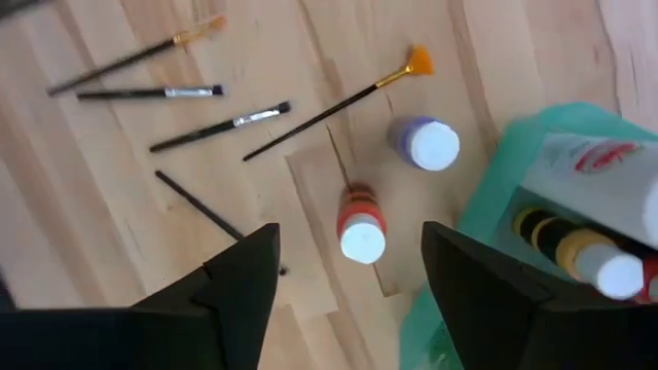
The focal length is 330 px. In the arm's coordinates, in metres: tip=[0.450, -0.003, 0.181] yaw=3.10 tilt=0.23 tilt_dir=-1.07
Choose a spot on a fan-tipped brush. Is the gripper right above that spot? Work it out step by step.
Fan-tipped brush: pixel (339, 105)
Where the gripper would land: (366, 169)
Error right in the image ≈ -0.023 m
Error up in the image ≈ 0.054 m
Image right, in the arm's axes = (cos(yaw), sin(yaw)) = (cos(3.10), sin(3.10)) = (-0.999, 0.042)
Image up, in the arm's axes = (-sin(yaw), cos(yaw)) = (-0.042, -0.999)
Move = error right * image right + error up * image up = -0.023 * (-0.999, 0.042) + 0.054 * (-0.042, -0.999) = (0.021, -0.055) m
Target = tip + move = (0.450, -0.003) + (0.021, -0.055) = (0.471, -0.058) m
Distance to move = sqrt(0.021^2 + (-0.055)^2) = 0.059 m
Lined up (within 0.02 m)? 0.059 >= 0.02, so no
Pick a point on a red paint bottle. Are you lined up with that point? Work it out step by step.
Red paint bottle: pixel (361, 226)
Where the gripper would land: (366, 169)
Error right in the image ≈ -0.001 m
Error up in the image ≈ -0.022 m
Image right, in the arm's axes = (cos(yaw), sin(yaw)) = (cos(3.10), sin(3.10)) = (-0.999, 0.042)
Image up, in the arm's axes = (-sin(yaw), cos(yaw)) = (-0.042, -0.999)
Move = error right * image right + error up * image up = -0.001 * (-0.999, 0.042) + (-0.022) * (-0.042, -0.999) = (0.002, 0.022) m
Target = tip + move = (0.450, -0.003) + (0.002, 0.022) = (0.452, 0.019) m
Distance to move = sqrt(0.002^2 + 0.022^2) = 0.022 m
Lined up (within 0.02 m)? 0.022 >= 0.02, so no
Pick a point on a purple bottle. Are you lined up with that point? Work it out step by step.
Purple bottle: pixel (426, 143)
Where the gripper would land: (366, 169)
Error right in the image ≈ 0.034 m
Error up in the image ≈ 0.027 m
Image right, in the arm's axes = (cos(yaw), sin(yaw)) = (cos(3.10), sin(3.10)) = (-0.999, 0.042)
Image up, in the arm's axes = (-sin(yaw), cos(yaw)) = (-0.042, -0.999)
Move = error right * image right + error up * image up = 0.034 * (-0.999, 0.042) + 0.027 * (-0.042, -0.999) = (-0.035, -0.026) m
Target = tip + move = (0.450, -0.003) + (-0.035, -0.026) = (0.415, -0.029) m
Distance to move = sqrt((-0.035)^2 + (-0.026)^2) = 0.044 m
Lined up (within 0.02 m)? 0.044 >= 0.02, so no
